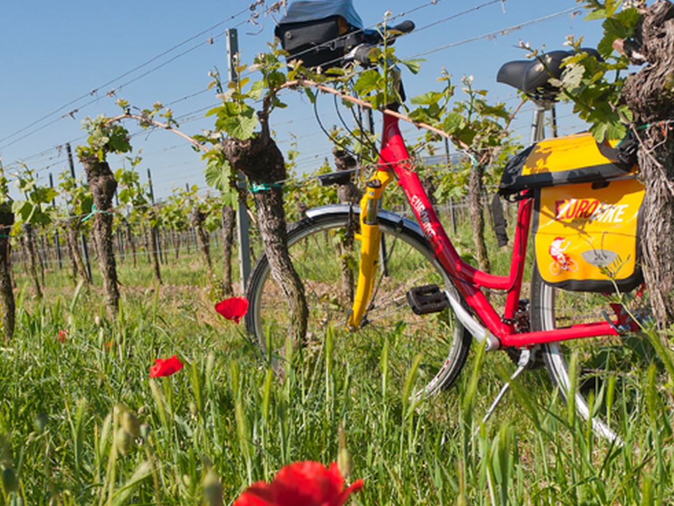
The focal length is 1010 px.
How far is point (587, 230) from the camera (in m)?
2.816
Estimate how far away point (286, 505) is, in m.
1.148
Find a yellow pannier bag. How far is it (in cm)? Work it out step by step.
Location: (564, 164)
Opposite edges: (504, 173), (629, 156)
Apparent span = √((629 - 504)² + (173 - 156)²) = 126 px
Real span ≈ 36.3 cm
Depth = focal length · real span / apparent span = 1010 · 36.3 / 126 = 291.0 cm
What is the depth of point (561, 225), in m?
2.875
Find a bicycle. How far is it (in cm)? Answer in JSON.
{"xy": [448, 296], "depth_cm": 338.9}
